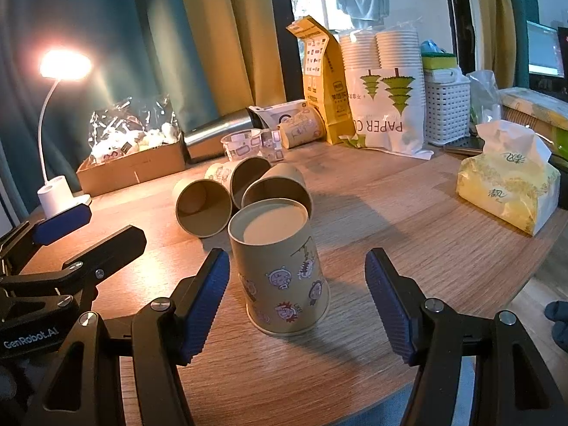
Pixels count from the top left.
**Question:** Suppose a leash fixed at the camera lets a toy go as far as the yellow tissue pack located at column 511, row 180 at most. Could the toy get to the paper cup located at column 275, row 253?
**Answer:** Yes

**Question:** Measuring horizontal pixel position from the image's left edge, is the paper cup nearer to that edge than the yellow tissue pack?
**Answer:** Yes

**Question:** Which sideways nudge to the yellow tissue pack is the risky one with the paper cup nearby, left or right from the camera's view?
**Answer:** Left

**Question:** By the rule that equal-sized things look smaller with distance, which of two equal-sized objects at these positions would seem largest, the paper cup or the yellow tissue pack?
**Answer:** The paper cup

